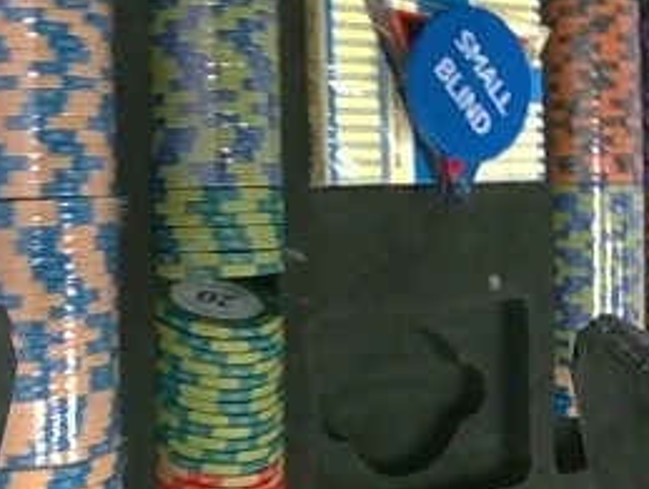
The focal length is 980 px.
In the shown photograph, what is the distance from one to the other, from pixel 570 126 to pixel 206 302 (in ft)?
0.504

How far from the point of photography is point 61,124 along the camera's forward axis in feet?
0.789

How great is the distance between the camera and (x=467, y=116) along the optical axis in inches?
11.99

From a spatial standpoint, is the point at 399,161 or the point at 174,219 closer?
the point at 174,219

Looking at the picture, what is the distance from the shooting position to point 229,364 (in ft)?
0.888

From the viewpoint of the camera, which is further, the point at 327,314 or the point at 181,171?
the point at 327,314

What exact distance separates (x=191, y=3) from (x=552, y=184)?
6.16 inches

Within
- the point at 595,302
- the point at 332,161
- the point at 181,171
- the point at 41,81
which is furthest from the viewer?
the point at 595,302

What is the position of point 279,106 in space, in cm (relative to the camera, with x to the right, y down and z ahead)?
(-1.3, -4.0, 28.3)

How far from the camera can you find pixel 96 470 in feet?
0.825

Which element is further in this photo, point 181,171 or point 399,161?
point 399,161

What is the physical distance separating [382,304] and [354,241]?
0.076 feet

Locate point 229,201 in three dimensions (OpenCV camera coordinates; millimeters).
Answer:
(-26, -12, 267)

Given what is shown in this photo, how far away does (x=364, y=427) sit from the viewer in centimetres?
33.5

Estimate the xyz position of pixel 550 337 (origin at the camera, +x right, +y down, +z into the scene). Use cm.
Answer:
(8.1, 3.3, 35.9)

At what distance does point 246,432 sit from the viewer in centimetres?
27.4

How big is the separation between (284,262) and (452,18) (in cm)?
9.1

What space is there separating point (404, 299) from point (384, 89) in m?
0.069

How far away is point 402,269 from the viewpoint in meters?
0.320

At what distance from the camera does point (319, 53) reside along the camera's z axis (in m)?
0.293

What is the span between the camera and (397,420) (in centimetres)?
34.4

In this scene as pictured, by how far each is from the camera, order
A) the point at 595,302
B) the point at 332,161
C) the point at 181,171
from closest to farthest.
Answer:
the point at 181,171 → the point at 332,161 → the point at 595,302

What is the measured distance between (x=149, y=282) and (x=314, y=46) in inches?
3.40
